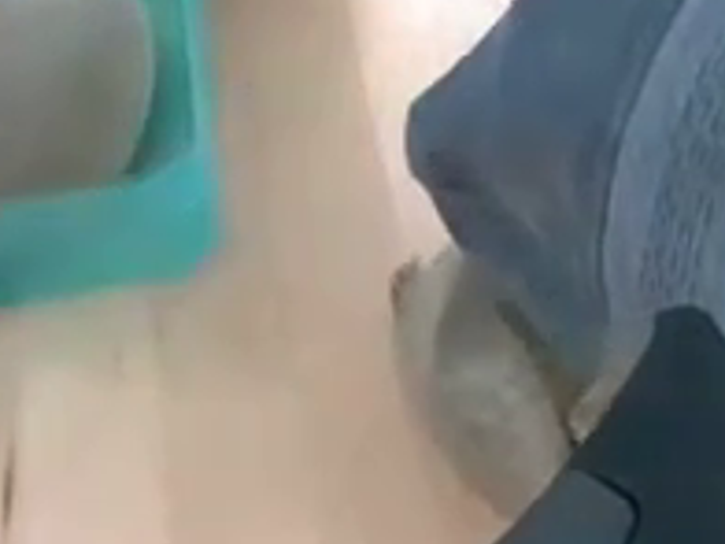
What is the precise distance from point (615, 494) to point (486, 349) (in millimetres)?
340

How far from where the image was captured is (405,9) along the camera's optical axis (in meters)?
0.531

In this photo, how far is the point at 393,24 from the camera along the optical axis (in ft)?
1.728

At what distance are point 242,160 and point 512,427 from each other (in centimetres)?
16.9

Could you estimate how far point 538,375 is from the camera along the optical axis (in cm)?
40.3

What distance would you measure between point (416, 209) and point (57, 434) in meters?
0.150

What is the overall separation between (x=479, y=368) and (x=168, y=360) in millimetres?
117

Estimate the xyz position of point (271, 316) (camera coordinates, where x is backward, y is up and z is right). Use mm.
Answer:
(-461, -16, -31)

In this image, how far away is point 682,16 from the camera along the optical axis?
0.389ft

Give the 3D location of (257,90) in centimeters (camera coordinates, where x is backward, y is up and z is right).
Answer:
(-51.6, 7.7, -4.2)

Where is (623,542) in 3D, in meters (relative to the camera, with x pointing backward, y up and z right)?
(-0.065, -0.015, 0.014)

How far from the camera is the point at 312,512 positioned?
1.381 feet

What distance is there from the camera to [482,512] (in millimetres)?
413

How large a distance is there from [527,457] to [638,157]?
0.932 feet

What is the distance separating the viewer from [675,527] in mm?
66

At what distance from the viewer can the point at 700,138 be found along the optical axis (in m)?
0.111

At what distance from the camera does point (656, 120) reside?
11.9cm
